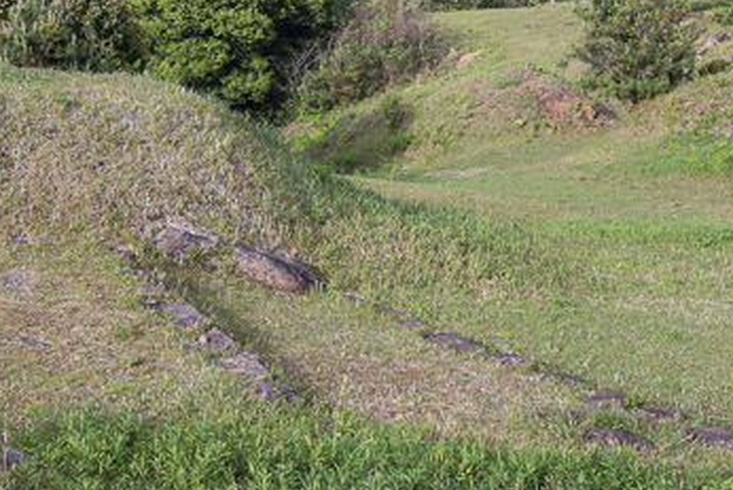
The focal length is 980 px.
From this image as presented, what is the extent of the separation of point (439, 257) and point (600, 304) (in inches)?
79.2

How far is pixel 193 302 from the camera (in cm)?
1050

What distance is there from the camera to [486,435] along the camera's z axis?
7.13 meters

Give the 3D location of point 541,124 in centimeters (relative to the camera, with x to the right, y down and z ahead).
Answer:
(493, -351, 2883)

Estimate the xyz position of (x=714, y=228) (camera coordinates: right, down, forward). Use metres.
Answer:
(5.67, -0.35, 17.31)

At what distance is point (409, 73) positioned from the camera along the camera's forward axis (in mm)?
36437

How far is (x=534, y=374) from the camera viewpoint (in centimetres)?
954

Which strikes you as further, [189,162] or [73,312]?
[189,162]

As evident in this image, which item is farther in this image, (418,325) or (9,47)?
(9,47)

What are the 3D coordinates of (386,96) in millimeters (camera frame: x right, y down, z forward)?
(667, -5089, 33599)

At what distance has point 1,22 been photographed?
2074 cm

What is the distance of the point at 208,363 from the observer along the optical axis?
856cm

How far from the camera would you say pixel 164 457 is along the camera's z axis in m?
5.63

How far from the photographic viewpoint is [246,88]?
36191 millimetres

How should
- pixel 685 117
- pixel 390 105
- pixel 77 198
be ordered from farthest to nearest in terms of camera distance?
1. pixel 390 105
2. pixel 685 117
3. pixel 77 198

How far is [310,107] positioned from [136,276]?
2551 centimetres

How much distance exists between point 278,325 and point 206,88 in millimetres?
27387

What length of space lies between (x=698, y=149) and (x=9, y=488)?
73.7 feet

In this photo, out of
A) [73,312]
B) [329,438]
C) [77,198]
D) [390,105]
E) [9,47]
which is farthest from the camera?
[390,105]

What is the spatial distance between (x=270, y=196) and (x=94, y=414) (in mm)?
7054

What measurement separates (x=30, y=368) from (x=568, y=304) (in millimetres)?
6967

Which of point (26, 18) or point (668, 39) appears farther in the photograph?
point (668, 39)

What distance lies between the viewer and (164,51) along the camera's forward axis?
36.4 m
